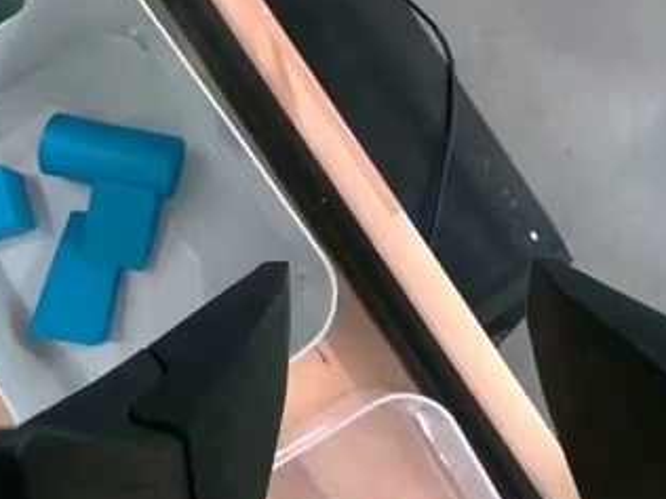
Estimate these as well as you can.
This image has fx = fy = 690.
Imagine arms parked at each side of the frame. Which arm, right or left, would need to stretch less to reach the cube near (121, 211)? Answer in JSON.
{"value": "left"}
Pushed sideways the long way to the frame's border, which border does the cube near (121, 211) hit, left or right? Answer in JSON.
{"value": "right"}
